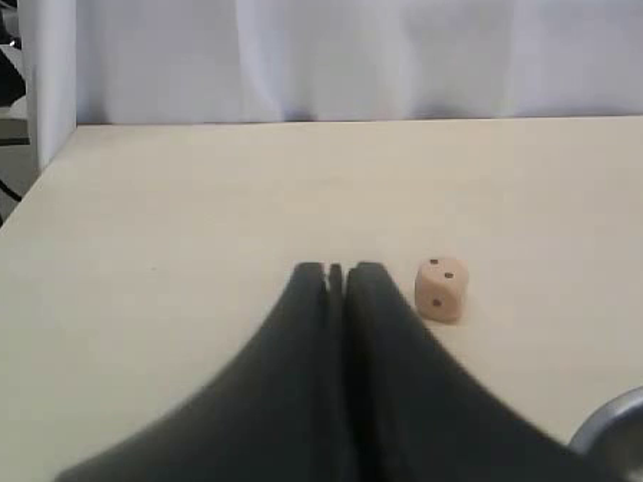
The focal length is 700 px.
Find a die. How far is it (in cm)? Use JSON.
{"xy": [441, 284], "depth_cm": 42.3}
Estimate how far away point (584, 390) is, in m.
0.39
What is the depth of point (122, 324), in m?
0.44
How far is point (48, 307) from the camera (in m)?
0.45
